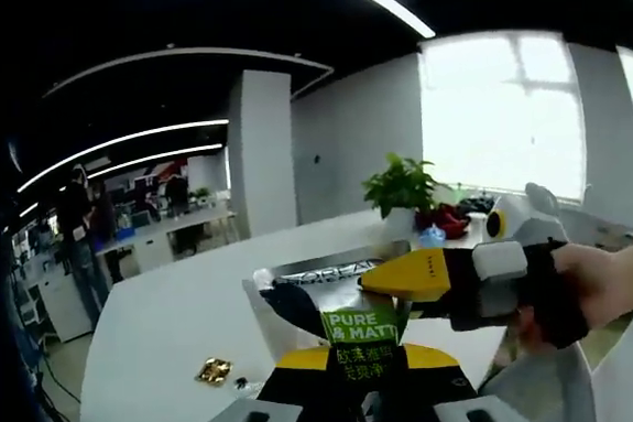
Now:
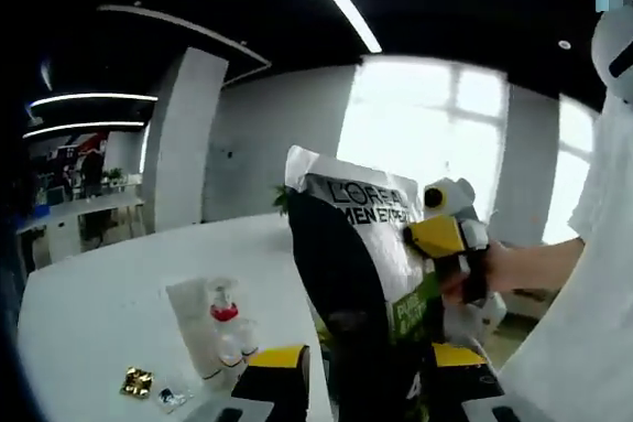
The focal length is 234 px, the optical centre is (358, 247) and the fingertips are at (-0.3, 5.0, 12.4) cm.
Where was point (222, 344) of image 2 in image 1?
[300, 335]
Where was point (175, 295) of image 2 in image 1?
[253, 292]
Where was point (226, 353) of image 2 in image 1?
[303, 343]
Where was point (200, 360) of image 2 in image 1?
[277, 350]
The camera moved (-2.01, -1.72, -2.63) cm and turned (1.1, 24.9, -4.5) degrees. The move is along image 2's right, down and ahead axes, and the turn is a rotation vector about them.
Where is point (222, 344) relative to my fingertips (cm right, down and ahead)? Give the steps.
Same point in image 1: (300, 335)
Lens distortion: too large to triangulate
Depth ≈ 23.7 cm
Right of the camera ≈ -17.0 cm
Down from the camera ≈ 12.1 cm
From the fingertips = (right, down, depth) - fingertips = (-17.0, 12.1, 23.7) - (-0.3, 5.0, 12.4) = (-16.7, 7.1, 11.3) cm
Would the fingertips close on that exact spot? no
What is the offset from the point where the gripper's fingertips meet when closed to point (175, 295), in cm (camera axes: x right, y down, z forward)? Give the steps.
Same point in image 1: (253, 292)
Lens distortion: too large to triangulate
Depth ≈ 20.4 cm
Right of the camera ≈ -21.2 cm
Down from the camera ≈ 5.6 cm
From the fingertips = (right, down, depth) - fingertips = (-21.2, 5.6, 20.4) - (-0.3, 5.0, 12.4) = (-20.9, 0.6, 8.0) cm
Would the fingertips close on that exact spot? no
